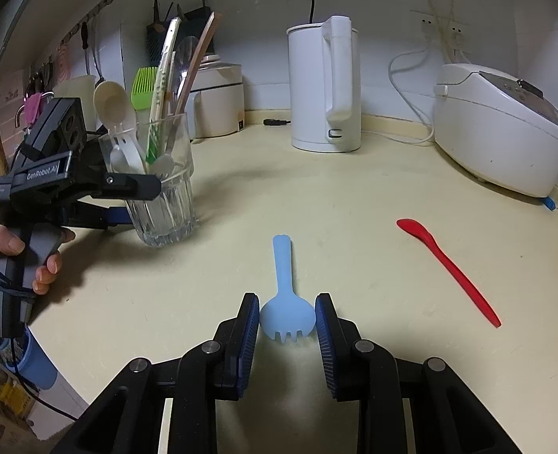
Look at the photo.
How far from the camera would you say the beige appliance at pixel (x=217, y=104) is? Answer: 530 mm
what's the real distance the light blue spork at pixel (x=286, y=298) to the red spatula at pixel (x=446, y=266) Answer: 133 mm
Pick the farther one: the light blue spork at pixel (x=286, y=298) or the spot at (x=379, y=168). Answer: the spot at (x=379, y=168)
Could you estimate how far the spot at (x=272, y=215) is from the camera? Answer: 242 mm
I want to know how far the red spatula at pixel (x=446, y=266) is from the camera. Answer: 161 mm
